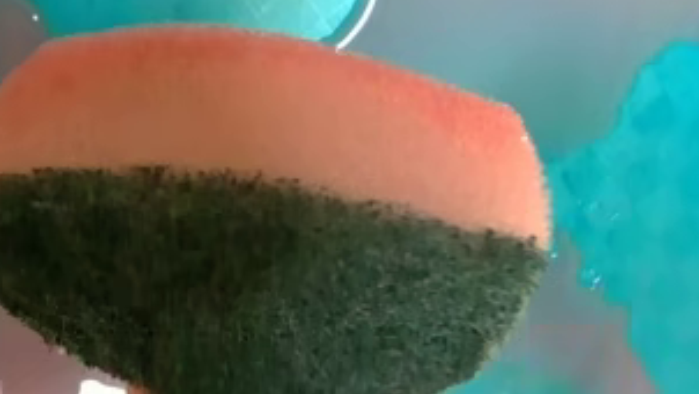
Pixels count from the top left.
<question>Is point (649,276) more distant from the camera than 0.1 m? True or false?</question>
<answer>True</answer>
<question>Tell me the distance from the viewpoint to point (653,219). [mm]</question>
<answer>Around 236 mm</answer>
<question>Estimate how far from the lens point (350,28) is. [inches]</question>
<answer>Around 7.8 in</answer>
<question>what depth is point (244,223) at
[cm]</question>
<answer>Around 5.6 cm</answer>
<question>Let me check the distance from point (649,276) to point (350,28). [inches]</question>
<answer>Around 4.7 in</answer>
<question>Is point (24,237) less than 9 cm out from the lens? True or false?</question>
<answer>True</answer>
